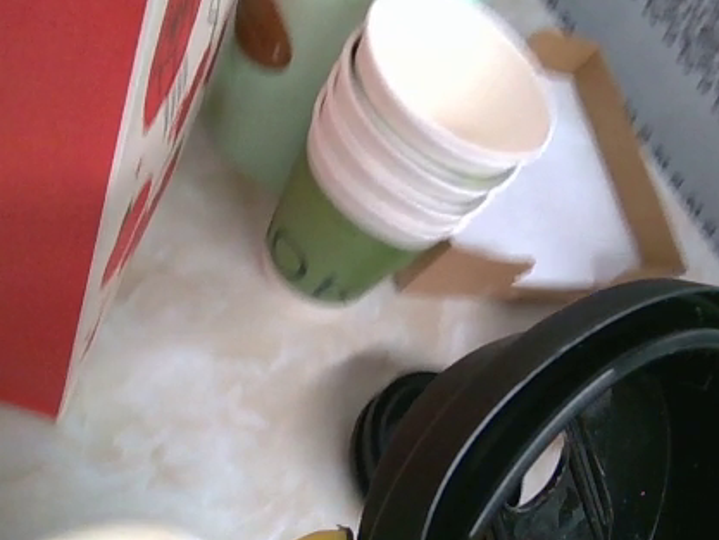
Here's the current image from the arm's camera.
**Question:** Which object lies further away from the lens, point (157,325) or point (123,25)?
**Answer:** point (157,325)

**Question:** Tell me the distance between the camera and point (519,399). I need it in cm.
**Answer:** 7.2

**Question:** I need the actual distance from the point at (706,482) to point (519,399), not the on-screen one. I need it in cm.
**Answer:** 7.0

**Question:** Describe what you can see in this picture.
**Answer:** A stack of green and white paper cups stands on a pale mottled surface near a red box, a cardboard tray with a white inside, and a large black round part in the foreground.

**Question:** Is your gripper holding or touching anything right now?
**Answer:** I can't tell, because no gripper fingers can be clearly made out in this view.

